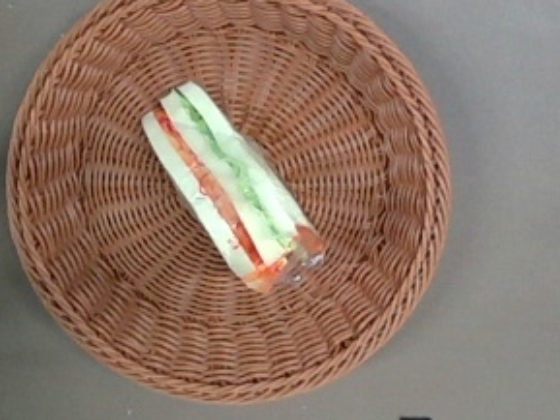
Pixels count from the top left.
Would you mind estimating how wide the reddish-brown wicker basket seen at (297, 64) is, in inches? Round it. 11 in or so.
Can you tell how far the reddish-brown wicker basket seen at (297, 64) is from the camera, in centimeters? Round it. 53 cm or so.
